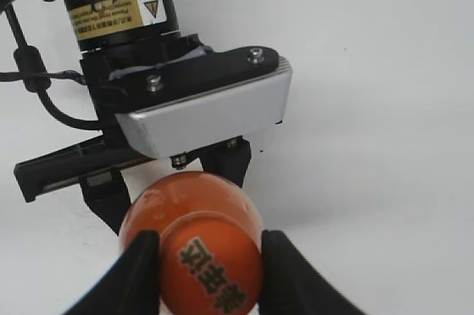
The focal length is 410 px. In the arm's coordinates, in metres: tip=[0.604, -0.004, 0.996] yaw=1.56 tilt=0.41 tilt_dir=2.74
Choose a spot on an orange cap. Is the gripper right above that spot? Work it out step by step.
Orange cap: pixel (212, 273)
Spot straight below the gripper: (211, 264)
Offset right in the image ≈ -0.002 m
Offset up in the image ≈ 0.000 m
Image right, in the arm's axes = (cos(yaw), sin(yaw)) = (cos(1.56), sin(1.56)) = (0.011, 1.000)
Image up, in the arm's axes = (-sin(yaw), cos(yaw)) = (-1.000, 0.011)
Move = offset right × image right + offset up × image up = -0.002 × (0.011, 1.000) + 0.000 × (-1.000, 0.011) = (0.000, -0.002) m
Target = tip + move = (0.604, -0.004) + (0.000, -0.002) = (0.604, -0.006) m
Length of the move = √(0.000² + (-0.002)²) = 0.002 m
Lined up (within 0.02 m)? 0.002 < 0.02, so yes
